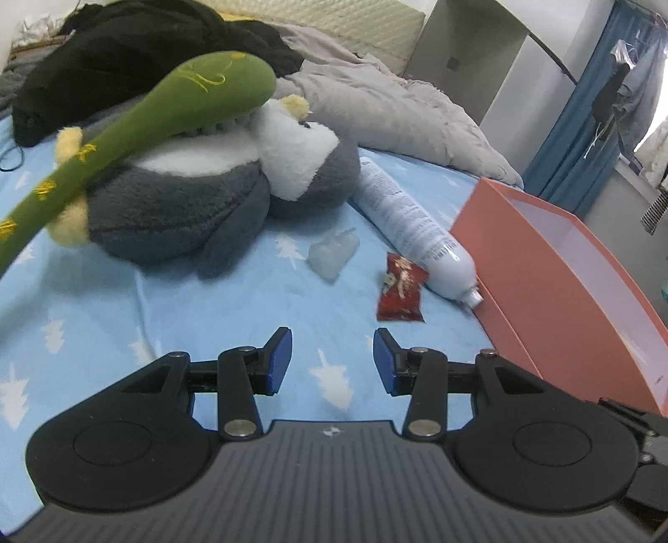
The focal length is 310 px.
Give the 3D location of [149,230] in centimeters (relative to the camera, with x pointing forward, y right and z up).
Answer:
(18.7, -12.5, 2.2)

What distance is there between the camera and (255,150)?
0.260 m

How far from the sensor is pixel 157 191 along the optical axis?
0.186 metres

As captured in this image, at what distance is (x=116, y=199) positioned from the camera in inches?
6.69

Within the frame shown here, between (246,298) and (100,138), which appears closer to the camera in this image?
(100,138)

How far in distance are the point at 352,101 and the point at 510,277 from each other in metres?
0.407

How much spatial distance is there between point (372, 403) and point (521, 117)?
222.4 centimetres

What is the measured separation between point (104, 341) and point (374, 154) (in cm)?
52.3

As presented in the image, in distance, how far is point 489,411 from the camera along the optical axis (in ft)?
0.199

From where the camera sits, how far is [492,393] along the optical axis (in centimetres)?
7.0

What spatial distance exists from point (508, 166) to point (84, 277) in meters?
1.144

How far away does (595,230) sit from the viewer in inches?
66.66

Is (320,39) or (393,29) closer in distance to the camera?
(320,39)

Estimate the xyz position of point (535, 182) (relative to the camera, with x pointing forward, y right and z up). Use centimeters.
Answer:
(203.4, 160.5, 63.0)

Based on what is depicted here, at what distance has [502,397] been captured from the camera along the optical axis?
6.6cm

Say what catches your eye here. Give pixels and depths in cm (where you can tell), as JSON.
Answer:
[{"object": "grey plush penguin", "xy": [201, 196], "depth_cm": 20.9}, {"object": "blue bed sheet", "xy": [105, 301], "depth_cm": 18.7}, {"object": "orange box", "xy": [555, 309], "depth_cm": 23.6}, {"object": "red snack packet", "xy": [401, 290], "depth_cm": 29.1}, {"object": "white spray can", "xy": [411, 226], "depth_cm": 33.8}, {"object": "clear plastic packet", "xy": [334, 255]}]

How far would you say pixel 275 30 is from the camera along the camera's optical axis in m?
0.684

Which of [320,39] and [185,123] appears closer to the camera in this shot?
[185,123]
